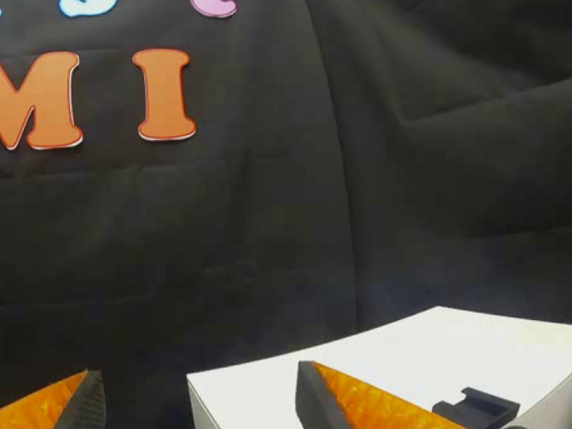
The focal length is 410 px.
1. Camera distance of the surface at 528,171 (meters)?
0.937
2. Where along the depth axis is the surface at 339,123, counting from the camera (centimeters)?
147.6
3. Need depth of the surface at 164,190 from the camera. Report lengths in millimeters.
1235
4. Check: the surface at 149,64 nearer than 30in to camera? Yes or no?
No
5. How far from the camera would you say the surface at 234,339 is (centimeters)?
132.3
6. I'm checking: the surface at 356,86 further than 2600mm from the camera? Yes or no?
No
